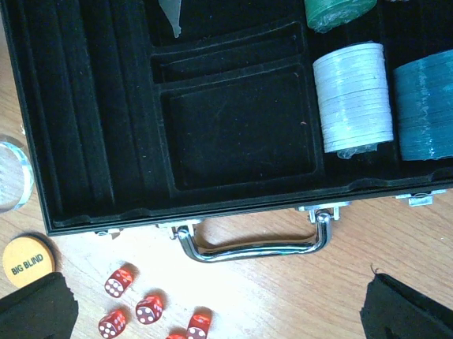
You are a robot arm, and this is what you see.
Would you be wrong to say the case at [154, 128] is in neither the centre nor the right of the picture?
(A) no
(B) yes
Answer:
(A) no
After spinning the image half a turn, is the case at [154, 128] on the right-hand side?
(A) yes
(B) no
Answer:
(A) yes
